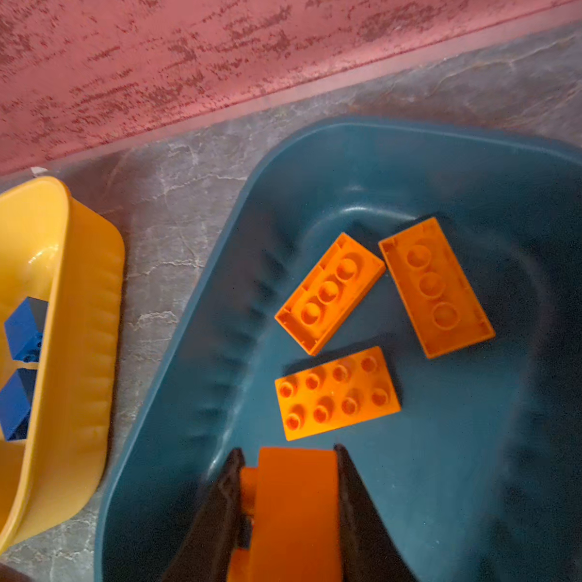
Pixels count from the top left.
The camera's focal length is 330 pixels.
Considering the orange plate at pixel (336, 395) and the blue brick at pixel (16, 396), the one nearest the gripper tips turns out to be the orange plate.
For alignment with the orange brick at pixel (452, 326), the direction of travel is right.
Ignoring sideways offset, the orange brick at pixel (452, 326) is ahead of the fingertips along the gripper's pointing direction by seven centimetres.
